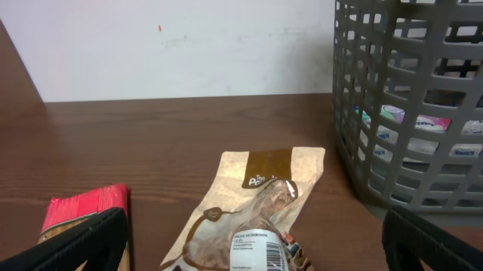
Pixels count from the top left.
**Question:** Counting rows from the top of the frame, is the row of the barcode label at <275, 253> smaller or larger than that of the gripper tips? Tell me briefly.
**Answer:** The row number is larger for the barcode label at <275, 253>.

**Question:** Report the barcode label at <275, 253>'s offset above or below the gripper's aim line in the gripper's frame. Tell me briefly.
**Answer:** Move 107 mm down.

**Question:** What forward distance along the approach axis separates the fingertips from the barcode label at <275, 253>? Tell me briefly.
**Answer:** It's 70 mm.

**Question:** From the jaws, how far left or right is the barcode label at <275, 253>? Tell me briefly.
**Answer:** 28 mm to the right, approximately.

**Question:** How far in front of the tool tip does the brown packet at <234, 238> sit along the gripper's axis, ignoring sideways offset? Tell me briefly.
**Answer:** 89 mm ahead.

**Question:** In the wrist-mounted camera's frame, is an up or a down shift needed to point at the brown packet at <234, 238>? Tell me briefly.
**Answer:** The gripper should go down.

